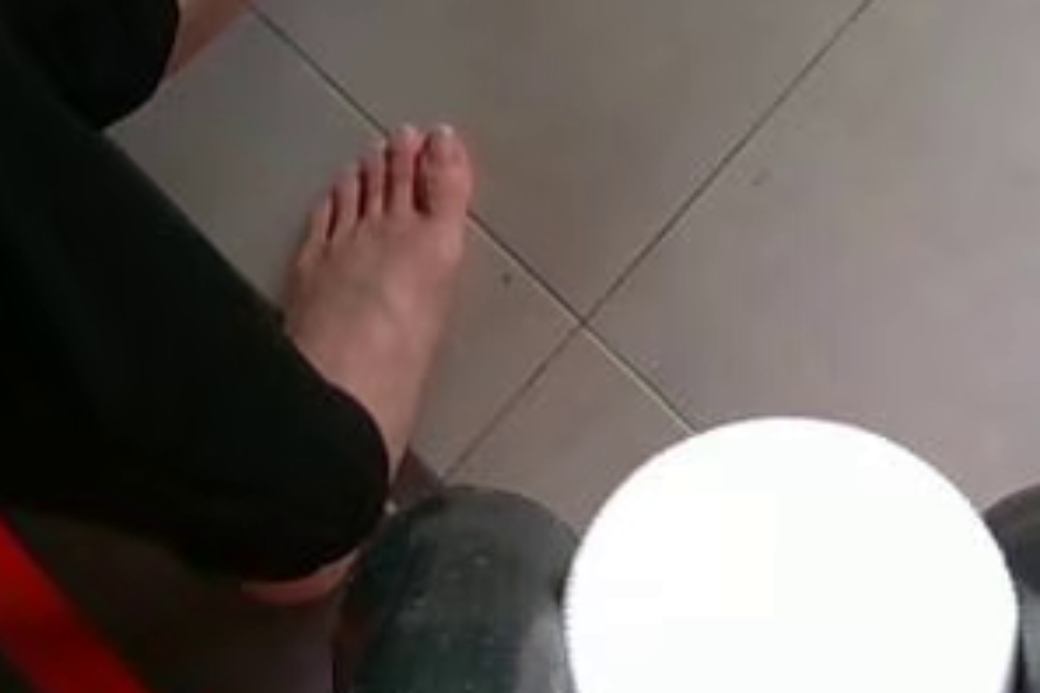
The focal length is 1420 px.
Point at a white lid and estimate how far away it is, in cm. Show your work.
Pixel: (789, 600)
Endpoints: (569, 644), (1017, 644)
Apparent size = 1017 - 569 = 448 px
Physical size ≈ 2.6 cm
Distance = focal length · physical size / apparent size = 1420 · 2.6 / 448 = 8.2 cm
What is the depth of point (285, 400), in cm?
48.5
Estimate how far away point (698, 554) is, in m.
0.085
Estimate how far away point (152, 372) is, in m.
0.378
